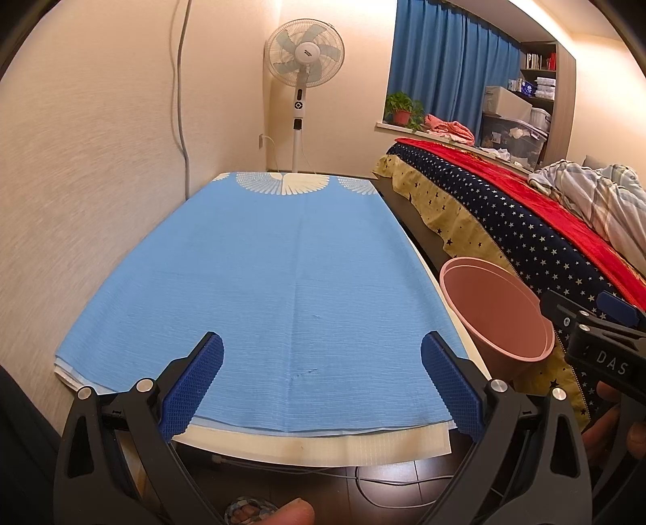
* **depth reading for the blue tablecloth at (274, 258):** 13.7 inches
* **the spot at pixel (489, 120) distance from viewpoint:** 72.3 inches
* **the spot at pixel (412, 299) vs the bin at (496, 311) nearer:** the spot at pixel (412, 299)
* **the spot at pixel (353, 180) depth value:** 27.2 inches
